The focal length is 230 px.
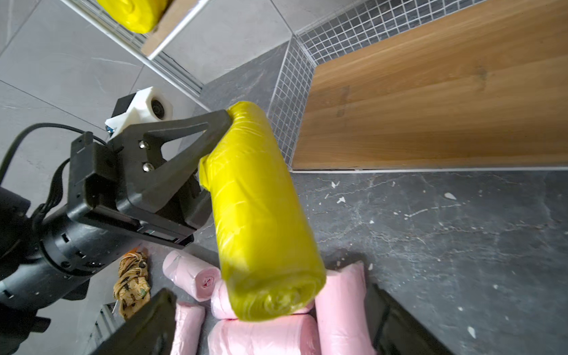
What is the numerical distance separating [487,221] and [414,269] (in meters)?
0.072

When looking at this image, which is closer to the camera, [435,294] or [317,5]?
[435,294]

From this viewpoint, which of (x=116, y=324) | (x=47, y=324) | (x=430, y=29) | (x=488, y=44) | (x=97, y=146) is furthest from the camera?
(x=116, y=324)

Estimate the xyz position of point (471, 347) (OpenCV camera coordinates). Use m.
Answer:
(0.144, 0.121, 0.185)

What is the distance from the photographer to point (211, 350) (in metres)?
0.275

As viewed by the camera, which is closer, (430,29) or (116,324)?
(430,29)

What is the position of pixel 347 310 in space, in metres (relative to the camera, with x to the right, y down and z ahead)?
(0.057, 0.112, 0.211)

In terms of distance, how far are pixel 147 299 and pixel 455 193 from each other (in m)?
0.598

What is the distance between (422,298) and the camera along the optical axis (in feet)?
0.697

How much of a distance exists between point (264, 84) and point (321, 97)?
0.660 feet

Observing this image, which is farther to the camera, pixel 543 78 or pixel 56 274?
pixel 543 78

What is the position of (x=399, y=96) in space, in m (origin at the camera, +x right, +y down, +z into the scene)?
(0.142, -0.094, 0.282)

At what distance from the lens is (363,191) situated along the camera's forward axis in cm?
28.2

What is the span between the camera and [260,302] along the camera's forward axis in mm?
101

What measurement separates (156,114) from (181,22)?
0.098 m

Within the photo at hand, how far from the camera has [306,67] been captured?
38.7cm

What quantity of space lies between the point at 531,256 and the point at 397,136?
142mm

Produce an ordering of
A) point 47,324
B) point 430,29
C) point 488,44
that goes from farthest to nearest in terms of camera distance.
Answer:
point 430,29 > point 488,44 > point 47,324

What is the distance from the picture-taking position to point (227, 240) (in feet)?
0.362

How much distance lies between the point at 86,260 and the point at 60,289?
0.030 m

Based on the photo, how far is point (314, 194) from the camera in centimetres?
32.5

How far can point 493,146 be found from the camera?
0.208 metres

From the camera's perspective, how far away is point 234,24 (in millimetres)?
553
